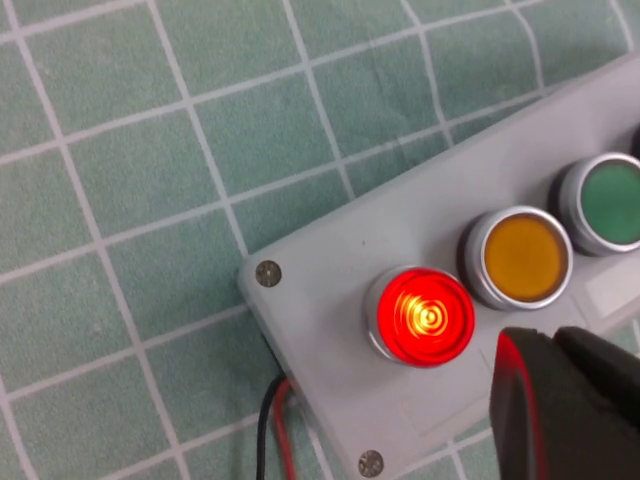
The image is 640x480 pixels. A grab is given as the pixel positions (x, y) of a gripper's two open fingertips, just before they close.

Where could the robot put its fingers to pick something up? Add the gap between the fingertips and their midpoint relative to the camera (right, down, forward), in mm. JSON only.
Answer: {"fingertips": [[491, 174], [523, 353]], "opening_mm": 51, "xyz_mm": [54, 4, 170]}

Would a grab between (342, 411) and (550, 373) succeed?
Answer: No

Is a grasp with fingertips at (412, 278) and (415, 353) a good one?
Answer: No

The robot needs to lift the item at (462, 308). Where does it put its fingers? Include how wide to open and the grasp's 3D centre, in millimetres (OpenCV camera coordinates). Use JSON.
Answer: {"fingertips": [[412, 406], [415, 229]], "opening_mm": 47, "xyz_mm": [27, 18, 162]}

